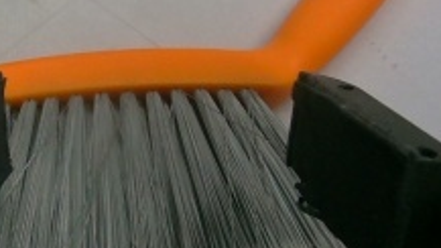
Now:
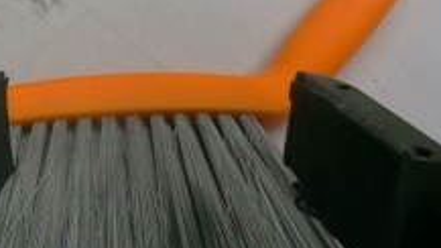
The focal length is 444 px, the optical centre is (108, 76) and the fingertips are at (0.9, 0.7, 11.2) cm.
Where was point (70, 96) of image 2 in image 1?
[62, 74]
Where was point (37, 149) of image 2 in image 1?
[27, 128]
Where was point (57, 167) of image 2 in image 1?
[48, 146]
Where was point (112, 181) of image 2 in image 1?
[105, 160]
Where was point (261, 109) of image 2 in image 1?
[263, 83]
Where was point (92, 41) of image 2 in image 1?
[86, 22]
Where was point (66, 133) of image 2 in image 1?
[57, 111]
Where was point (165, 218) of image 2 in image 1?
[162, 197]
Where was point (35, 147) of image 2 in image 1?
[24, 126]
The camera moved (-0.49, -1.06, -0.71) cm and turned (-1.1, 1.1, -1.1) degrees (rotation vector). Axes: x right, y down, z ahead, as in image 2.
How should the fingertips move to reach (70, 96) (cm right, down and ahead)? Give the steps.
In image 1: (62, 74)
Lens distortion: small
Without the rotation = (62, 74) rotated by (1.1, -1.1, 1.1) degrees = (53, 64)
Shift in y = 64 - 96 = -32 px
Pixels from centre = 64 - 76 = -12 px
Depth = (focal length * move down - pixels from centre * move ahead) / shift = (444 * (-1.06) - (-12) * (-0.71)) / (-32) = (-470.64 - 8.52) / (-32) = -479.16 / (-32) = 15.0 cm
Right of the camera = (x - centre x) * depth / focal length = (70 - 108) * 15.0 / 444 = -1.3 cm
Down from the camera = (y - centre y) * depth / focal length = (96 - 76) * 15.0 / 444 = 0.7 cm
From the fingertips = (right, down, depth) - fingertips = (-1.3, 0.7, 15.0) - (0.9, 0.7, 11.2) = (-2.2, 0.0, 3.8) cm
Between the fingers? no
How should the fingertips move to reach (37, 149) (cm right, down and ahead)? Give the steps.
In image 1: (27, 128)
Lens distortion: small
Without the rotation = (27, 128) rotated by (1.1, -1.1, 1.1) degrees = (17, 118)
Shift in y = 118 - 149 = -31 px
Pixels from centre = 118 - 76 = 42 px
Depth = (focal length * move down - pixels from centre * move ahead) / shift = (444 * (-1.06) - 42 * (-0.71)) / (-31) = (-470.64 - (-29.82)) / (-31) = -440.82 / (-31) = 14.2 cm
Right of the camera = (x - centre x) * depth / focal length = (37 - 108) * 14.2 / 444 = -2.3 cm
Down from the camera = (y - centre y) * depth / focal length = (149 - 76) * 14.2 / 444 = 2.3 cm
From the fingertips = (right, down, depth) - fingertips = (-2.3, 2.3, 14.2) - (0.9, 0.7, 11.2) = (-3.2, 1.6, 3.0) cm
Between the fingers? no
